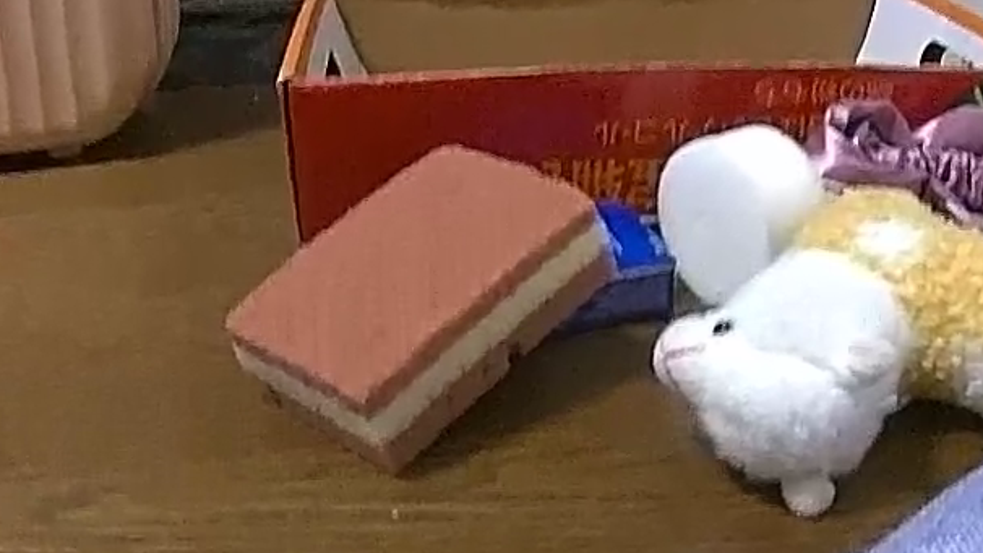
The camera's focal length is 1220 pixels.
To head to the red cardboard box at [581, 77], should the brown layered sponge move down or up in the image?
up
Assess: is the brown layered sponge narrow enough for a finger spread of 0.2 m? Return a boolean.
true
